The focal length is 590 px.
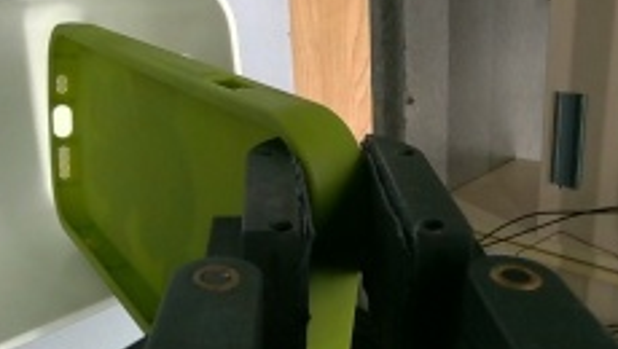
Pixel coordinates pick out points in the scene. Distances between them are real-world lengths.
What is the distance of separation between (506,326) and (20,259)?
22.5 centimetres

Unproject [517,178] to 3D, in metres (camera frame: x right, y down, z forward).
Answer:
(0.626, 0.010, 1.800)

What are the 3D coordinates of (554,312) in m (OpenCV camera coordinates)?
(0.026, 0.015, 0.065)

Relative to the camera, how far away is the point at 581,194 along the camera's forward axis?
131.6 cm

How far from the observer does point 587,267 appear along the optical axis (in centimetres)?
134.1

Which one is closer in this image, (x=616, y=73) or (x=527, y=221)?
(x=616, y=73)

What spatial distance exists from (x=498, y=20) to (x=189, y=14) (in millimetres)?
1714

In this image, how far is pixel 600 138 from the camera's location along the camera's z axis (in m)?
1.258

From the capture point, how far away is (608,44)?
1.202m

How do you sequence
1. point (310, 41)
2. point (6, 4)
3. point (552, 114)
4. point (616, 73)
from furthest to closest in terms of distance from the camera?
point (552, 114) → point (616, 73) → point (310, 41) → point (6, 4)

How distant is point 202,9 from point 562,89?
124.7 centimetres

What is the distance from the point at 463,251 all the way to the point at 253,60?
10.30 inches

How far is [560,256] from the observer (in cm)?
137.9

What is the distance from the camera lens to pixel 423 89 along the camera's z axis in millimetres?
1538

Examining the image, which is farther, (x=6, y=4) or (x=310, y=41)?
(x=310, y=41)

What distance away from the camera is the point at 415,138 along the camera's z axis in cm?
155.1

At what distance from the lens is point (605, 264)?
1314mm
